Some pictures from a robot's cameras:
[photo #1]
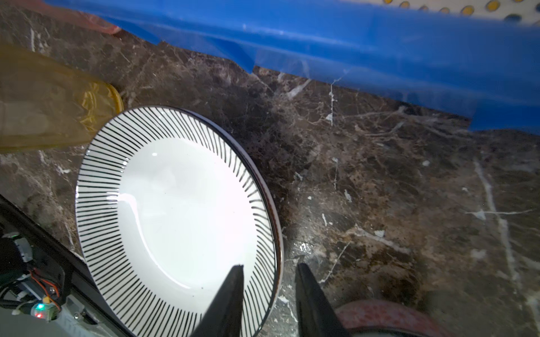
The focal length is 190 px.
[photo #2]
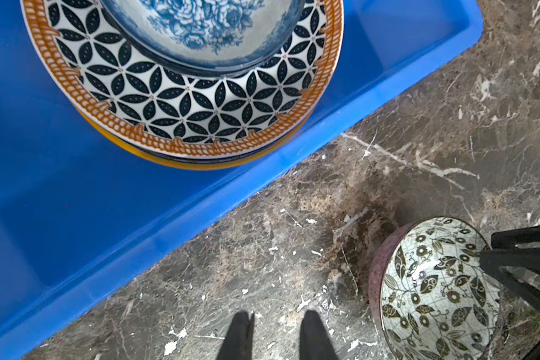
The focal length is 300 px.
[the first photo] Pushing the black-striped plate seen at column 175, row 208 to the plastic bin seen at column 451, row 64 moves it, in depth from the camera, closer
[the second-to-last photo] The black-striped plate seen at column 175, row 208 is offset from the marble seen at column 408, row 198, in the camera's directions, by 19 cm to the left, 2 cm down and 4 cm forward.
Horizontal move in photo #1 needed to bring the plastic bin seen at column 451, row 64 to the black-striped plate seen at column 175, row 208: left.
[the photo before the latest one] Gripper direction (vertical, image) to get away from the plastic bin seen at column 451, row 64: down.
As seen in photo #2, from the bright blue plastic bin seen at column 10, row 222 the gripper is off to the right.
